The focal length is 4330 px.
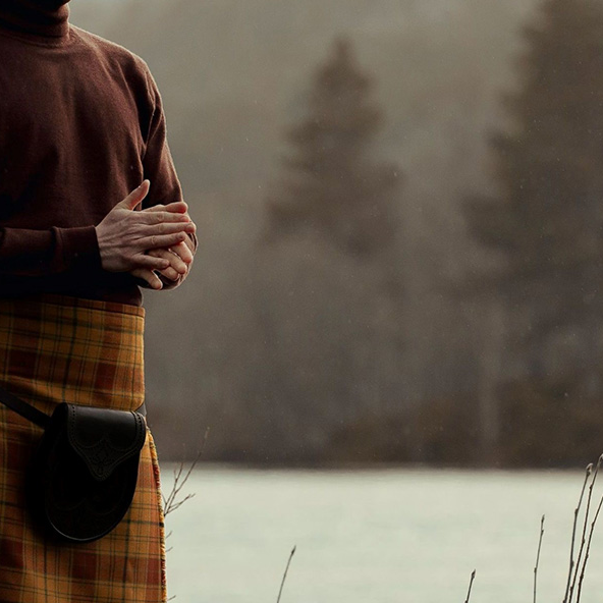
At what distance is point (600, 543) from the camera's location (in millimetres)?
48713

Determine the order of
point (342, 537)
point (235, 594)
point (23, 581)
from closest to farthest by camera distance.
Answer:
point (23, 581) < point (235, 594) < point (342, 537)

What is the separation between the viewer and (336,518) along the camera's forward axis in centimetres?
6193

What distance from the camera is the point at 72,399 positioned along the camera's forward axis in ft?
23.5

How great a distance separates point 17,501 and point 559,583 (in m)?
30.4

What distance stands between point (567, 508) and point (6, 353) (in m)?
56.3

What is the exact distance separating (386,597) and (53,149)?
27512mm

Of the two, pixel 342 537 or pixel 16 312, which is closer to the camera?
pixel 16 312

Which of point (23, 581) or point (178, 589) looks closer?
point (23, 581)

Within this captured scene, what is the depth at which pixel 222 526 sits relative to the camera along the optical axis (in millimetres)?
56336

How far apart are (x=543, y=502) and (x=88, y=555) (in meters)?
62.4

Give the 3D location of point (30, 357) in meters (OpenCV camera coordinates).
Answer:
(-0.45, 0.09, 7.11)

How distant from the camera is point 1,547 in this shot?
6.97 m

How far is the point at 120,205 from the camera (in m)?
7.11

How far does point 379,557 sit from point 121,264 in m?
38.1

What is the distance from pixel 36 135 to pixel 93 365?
0.40 meters

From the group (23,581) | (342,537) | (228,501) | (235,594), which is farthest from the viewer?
(228,501)

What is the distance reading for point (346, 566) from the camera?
42.4 m

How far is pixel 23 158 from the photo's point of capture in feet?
23.4

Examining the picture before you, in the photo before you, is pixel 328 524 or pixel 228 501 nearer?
pixel 328 524

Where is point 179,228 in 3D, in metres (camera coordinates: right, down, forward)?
(-0.20, -0.12, 7.13)

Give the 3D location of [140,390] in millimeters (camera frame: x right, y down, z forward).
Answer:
(-277, 153, 7416)

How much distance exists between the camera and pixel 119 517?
7101 millimetres
